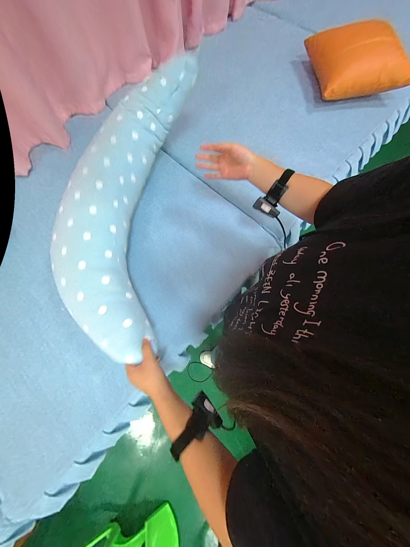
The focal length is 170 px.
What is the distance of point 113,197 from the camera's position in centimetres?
52.3

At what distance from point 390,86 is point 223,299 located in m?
1.171

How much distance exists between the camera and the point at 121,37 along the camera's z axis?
721 mm

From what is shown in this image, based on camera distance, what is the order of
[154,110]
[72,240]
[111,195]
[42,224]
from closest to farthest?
[72,240] → [111,195] → [154,110] → [42,224]

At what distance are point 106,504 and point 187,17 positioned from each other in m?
2.946

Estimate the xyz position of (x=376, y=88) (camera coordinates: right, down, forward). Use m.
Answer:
(0.743, -0.803, 0.757)

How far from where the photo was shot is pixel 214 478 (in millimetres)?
276

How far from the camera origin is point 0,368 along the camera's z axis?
20.70 inches

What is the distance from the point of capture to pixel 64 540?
3.616ft

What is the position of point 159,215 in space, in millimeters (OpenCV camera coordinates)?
(-171, -217, 657)

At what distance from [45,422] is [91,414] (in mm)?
125

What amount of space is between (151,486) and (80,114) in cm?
230.4

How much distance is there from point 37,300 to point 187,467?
0.637 meters

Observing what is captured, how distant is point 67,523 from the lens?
1.152 metres

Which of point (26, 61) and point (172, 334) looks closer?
point (172, 334)

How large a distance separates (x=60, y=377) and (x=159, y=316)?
33.2cm

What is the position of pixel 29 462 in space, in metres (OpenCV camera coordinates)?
(-0.465, 0.499, 0.462)

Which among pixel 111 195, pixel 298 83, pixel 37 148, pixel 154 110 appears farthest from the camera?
pixel 298 83

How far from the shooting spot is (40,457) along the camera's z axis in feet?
1.530

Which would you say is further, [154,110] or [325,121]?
[325,121]

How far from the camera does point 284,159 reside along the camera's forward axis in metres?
0.733

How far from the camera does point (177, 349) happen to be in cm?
53.6
